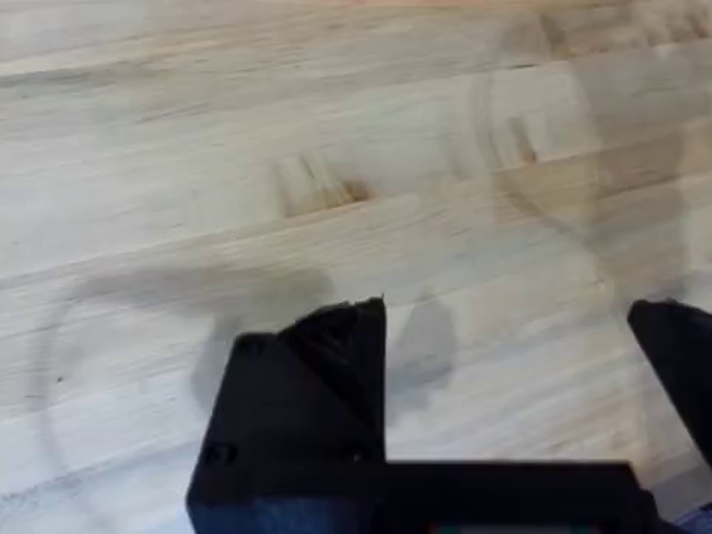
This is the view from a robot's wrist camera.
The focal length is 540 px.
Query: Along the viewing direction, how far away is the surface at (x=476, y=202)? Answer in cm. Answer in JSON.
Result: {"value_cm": 46.9}
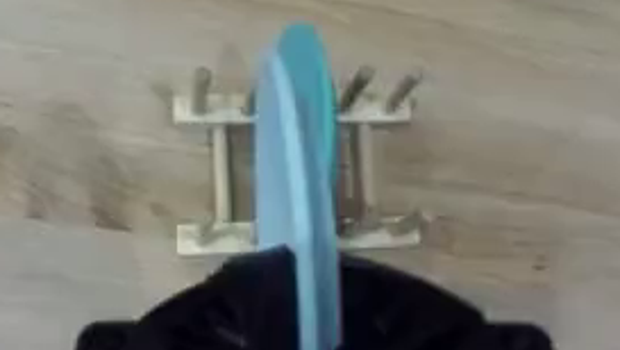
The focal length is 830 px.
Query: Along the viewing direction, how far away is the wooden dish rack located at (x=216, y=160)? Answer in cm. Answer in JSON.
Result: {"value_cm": 43.0}
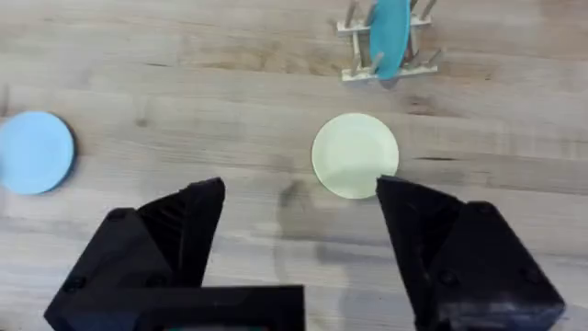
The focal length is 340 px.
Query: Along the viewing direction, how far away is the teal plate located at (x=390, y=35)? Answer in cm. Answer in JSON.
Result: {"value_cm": 39.3}
